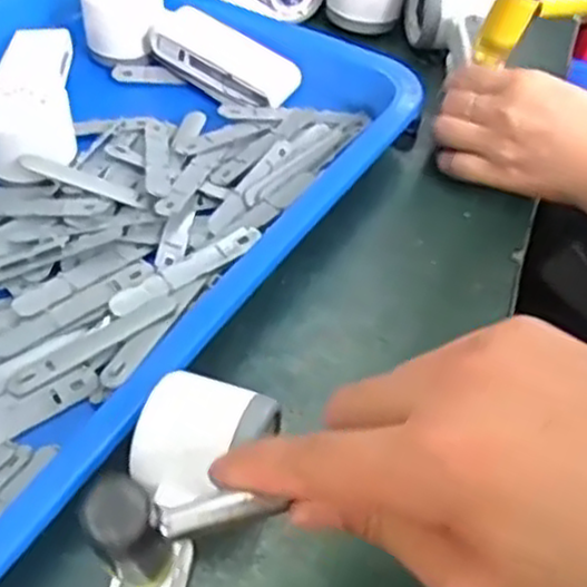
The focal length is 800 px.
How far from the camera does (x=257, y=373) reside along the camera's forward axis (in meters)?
0.414

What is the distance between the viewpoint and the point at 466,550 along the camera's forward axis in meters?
0.227

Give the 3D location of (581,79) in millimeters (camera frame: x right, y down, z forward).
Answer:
(422, -313, 1231)

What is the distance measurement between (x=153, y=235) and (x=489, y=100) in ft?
0.701

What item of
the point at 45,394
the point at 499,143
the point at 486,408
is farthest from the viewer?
the point at 499,143

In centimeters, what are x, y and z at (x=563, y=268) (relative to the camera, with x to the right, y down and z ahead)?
(15.4, -1.4, 47.3)

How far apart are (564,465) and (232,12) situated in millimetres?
462

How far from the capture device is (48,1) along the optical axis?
618mm

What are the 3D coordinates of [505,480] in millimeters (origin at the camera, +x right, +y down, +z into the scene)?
(57, 51, 218)

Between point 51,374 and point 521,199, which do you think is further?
point 521,199

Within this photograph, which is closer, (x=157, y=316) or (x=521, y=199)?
(x=157, y=316)

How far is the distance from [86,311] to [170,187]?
0.322 feet

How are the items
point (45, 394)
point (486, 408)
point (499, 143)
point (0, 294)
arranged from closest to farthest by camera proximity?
point (486, 408) < point (45, 394) < point (0, 294) < point (499, 143)

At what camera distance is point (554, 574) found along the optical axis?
21.9 centimetres

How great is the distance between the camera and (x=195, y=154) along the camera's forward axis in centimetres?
51.2

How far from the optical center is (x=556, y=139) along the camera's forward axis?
0.473 metres

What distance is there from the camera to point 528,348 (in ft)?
0.821

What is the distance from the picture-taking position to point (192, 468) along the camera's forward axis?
12.75 inches

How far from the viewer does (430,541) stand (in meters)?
0.234

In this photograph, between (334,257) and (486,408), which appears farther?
(334,257)

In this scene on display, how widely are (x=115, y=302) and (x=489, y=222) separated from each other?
233 millimetres

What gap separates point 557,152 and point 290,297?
175 mm

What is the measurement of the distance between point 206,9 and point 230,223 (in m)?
0.210
